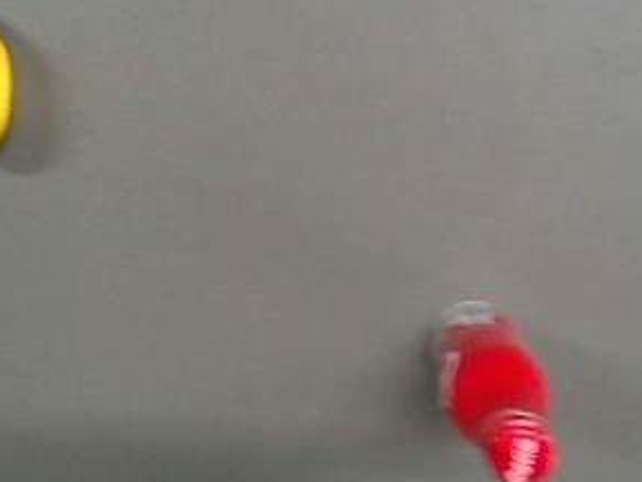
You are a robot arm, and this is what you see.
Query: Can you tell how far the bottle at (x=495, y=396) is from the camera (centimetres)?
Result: 38.0 cm
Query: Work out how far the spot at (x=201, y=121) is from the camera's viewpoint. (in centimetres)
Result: 51.7 cm
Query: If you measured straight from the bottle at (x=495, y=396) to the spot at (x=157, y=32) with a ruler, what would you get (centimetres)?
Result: 29.1 cm
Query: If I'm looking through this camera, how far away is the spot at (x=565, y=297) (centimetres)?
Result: 52.4 cm
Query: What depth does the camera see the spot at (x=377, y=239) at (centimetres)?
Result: 52.3 cm
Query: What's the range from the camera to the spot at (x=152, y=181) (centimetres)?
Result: 52.4 cm
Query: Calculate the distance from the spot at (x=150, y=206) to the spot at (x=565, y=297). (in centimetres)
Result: 25.9 cm
